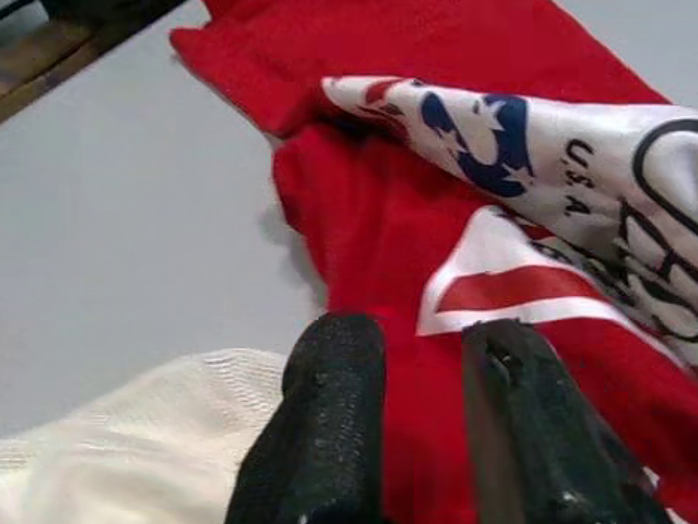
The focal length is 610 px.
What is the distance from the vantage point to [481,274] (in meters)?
0.171

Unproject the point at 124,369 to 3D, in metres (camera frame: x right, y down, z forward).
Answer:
(-0.092, 0.044, 0.244)

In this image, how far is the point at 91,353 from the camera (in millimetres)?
258

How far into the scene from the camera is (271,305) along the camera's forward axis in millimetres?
247

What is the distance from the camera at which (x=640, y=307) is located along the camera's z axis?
152 millimetres

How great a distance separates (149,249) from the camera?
0.988ft

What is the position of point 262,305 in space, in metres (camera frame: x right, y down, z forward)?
(-0.036, 0.019, 0.248)

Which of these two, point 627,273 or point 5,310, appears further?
point 5,310

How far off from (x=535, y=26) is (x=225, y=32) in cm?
23.7

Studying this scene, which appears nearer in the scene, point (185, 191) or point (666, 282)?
point (666, 282)

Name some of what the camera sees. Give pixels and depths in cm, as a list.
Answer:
- red cloth [381, 29]: 36.8 cm

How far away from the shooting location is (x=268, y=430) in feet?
0.226

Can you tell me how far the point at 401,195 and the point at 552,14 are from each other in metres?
0.196

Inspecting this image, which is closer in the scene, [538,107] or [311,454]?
[311,454]

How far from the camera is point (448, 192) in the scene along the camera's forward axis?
198 mm

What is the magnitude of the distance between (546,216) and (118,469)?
144 mm

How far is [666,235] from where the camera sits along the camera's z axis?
13.7cm
